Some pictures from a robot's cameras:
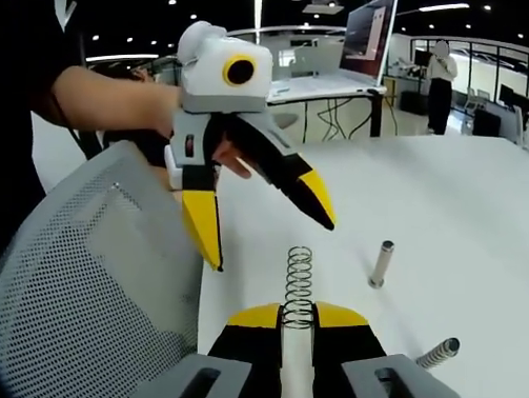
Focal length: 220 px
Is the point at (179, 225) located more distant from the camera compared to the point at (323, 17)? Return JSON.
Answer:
{"estimate": false}
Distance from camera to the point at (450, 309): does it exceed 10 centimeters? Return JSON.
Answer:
{"estimate": true}
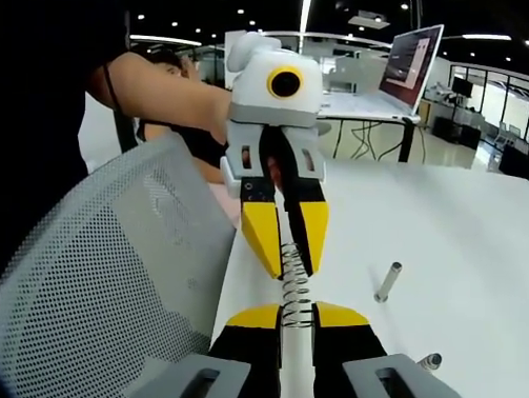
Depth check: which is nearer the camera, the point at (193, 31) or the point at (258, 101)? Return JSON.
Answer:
{"estimate": "point at (258, 101)"}
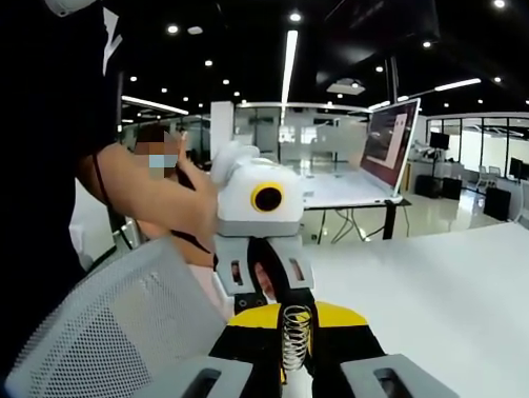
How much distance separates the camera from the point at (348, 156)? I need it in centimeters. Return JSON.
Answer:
{"estimate_cm": 487.5}
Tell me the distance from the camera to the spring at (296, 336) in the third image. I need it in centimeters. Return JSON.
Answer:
{"estimate_cm": 9.9}
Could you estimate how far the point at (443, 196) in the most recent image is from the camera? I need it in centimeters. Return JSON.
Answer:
{"estimate_cm": 368.1}
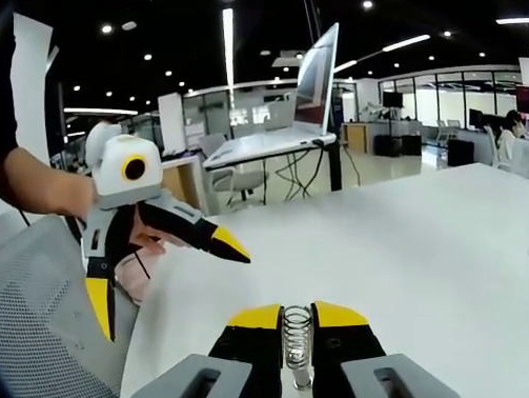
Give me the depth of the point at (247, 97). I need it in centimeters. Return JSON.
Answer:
{"estimate_cm": 509.7}
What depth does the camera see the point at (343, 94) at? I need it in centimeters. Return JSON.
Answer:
{"estimate_cm": 482.2}
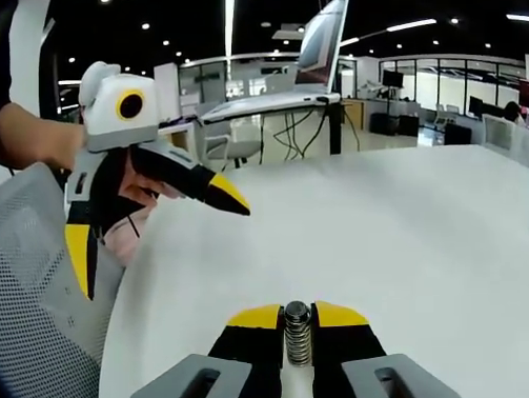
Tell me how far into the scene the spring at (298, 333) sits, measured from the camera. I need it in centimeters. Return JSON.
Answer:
{"estimate_cm": 10.2}
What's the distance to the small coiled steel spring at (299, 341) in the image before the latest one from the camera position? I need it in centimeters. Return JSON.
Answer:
{"estimate_cm": 9.7}
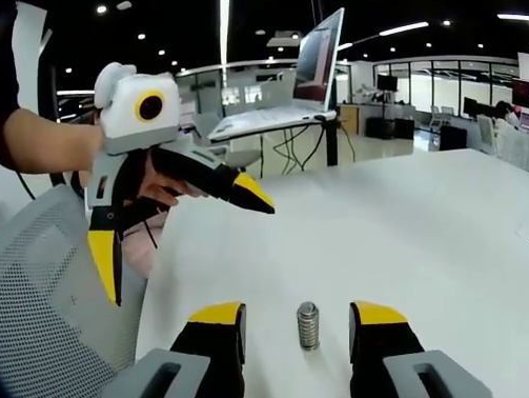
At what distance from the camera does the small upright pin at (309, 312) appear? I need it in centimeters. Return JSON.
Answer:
{"estimate_cm": 13.6}
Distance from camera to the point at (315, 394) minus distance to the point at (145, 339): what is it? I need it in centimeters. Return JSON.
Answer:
{"estimate_cm": -5.9}
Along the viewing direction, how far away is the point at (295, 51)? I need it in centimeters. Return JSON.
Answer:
{"estimate_cm": 471.7}
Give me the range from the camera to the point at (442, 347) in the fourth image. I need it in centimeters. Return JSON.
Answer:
{"estimate_cm": 11.9}
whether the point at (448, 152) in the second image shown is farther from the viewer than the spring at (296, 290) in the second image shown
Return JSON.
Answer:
{"estimate": true}
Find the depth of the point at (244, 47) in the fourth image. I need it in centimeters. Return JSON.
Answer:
{"estimate_cm": 381.7}
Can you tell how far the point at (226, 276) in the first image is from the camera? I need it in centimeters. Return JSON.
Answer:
{"estimate_cm": 24.4}
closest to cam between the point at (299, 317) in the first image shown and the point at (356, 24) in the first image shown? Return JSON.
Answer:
{"estimate": "point at (299, 317) in the first image shown"}
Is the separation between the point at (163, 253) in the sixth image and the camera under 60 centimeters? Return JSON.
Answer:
{"estimate": true}
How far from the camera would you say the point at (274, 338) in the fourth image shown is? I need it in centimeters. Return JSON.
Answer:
{"estimate_cm": 7.7}
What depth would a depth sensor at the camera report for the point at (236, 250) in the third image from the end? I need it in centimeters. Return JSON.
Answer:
{"estimate_cm": 22.2}
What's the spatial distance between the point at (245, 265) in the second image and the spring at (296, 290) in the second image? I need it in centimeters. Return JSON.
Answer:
{"estimate_cm": 17.1}
